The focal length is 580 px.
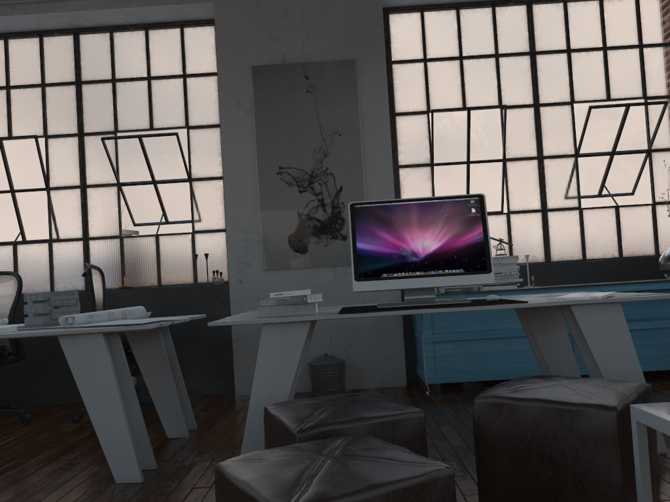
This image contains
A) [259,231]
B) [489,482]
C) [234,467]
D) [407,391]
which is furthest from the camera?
[259,231]

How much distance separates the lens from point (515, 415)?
1.88 m

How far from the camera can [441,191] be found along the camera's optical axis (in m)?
5.01

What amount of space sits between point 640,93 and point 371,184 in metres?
2.47

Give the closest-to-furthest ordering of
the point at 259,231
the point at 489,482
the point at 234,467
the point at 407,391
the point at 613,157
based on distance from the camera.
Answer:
the point at 234,467
the point at 489,482
the point at 407,391
the point at 259,231
the point at 613,157

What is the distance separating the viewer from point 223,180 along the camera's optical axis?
4929 millimetres

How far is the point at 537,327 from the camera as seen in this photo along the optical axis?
3352 mm

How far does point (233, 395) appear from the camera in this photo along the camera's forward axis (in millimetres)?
4594

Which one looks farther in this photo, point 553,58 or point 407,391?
point 553,58

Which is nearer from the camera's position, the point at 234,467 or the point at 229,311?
the point at 234,467

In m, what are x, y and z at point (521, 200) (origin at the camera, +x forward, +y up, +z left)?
(4.91, 0.56, -1.58)

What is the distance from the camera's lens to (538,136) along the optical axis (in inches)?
193

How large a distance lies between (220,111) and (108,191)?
4.03ft

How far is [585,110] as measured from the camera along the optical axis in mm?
32509

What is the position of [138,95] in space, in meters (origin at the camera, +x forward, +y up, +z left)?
(4.99, 1.48, 1.69)

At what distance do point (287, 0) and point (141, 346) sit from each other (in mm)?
3010

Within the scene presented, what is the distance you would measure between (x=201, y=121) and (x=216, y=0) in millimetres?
963

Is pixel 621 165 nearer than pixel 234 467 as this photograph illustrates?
No

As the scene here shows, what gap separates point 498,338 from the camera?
4147 mm

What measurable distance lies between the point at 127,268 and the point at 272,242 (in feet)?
4.37

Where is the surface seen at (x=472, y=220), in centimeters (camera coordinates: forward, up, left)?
(299, 24, -71)

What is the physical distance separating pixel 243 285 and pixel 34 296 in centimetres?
172

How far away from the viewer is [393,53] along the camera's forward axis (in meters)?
4.97
